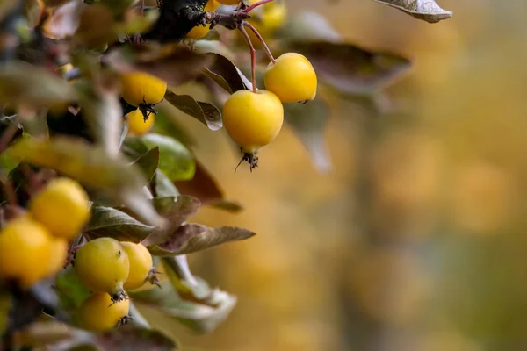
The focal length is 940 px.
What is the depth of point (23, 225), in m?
0.324
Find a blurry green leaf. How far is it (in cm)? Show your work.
Pixel: (90, 170)
Endpoints: (24, 139), (162, 219)
Apparent span = √((162 − 24)² + (219 − 139)²) = 160 px
Real span ≈ 5.4 cm
Distance = focal length × real span ÷ apparent span = 940 × 5.4 ÷ 160 = 31.7 cm
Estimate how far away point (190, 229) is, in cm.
46.7
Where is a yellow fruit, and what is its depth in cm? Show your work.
Pixel: (61, 207)
Endpoints: (45, 187), (79, 231)
Apparent span = √((79 − 45)² + (231 − 187)²) = 56 px
Real span ≈ 1.9 cm
Distance = focal length × real span ÷ apparent span = 940 × 1.9 ÷ 56 = 31.9 cm
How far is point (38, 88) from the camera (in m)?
0.311
